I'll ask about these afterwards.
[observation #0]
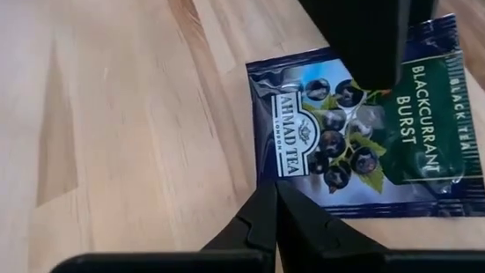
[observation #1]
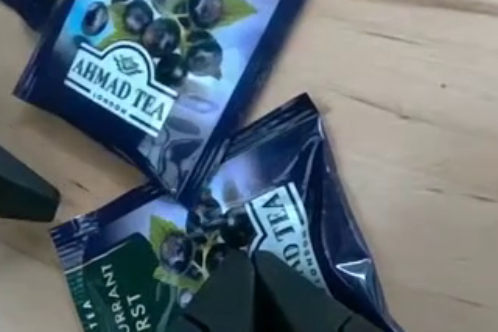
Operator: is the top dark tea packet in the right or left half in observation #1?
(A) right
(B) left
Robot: (B)
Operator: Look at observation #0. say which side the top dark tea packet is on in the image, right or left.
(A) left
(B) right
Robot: (B)
